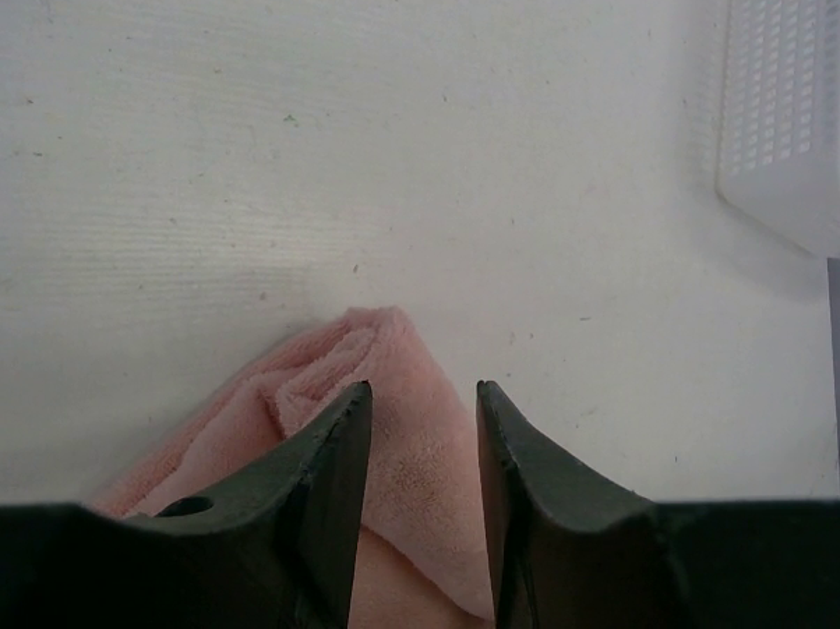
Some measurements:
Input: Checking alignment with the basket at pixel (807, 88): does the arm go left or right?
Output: right
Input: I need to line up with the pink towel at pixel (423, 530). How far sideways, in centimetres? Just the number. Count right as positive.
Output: -0.4
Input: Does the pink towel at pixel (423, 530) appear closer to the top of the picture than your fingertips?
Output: no
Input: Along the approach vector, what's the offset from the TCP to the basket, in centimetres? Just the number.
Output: 27.6
